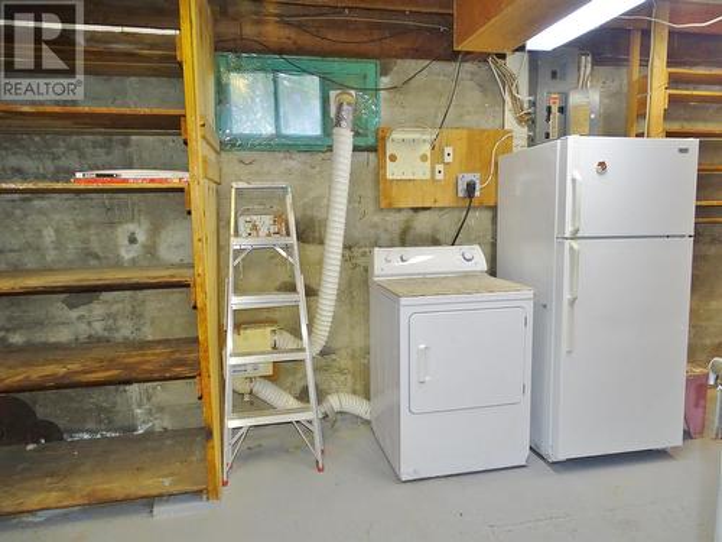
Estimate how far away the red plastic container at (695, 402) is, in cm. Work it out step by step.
Edges: (697, 368), (693, 438)
Physical span ≈ 40.1 cm
Span in the image = √((697 - 693)² + (438 - 368)²) = 70 px
Focal length ≈ 460 px
Distance = focal length × physical span / span in the image = 460 × 40.1 / 70 = 263.5 cm
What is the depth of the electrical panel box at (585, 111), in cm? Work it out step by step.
Edges: (583, 89), (583, 135)
Physical span ≈ 28.2 cm
Span in the image = 135 - 89 = 46 px
Distance = focal length × physical span / span in the image = 460 × 28.2 / 46 = 282.0 cm
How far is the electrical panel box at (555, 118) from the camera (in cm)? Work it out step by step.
Edges: (556, 92), (554, 139)
Physical span ≈ 28.6 cm
Span in the image = √((556 - 554)² + (139 - 92)²) = 47 px
Distance = focal length × physical span / span in the image = 460 × 28.6 / 47 = 279.9 cm
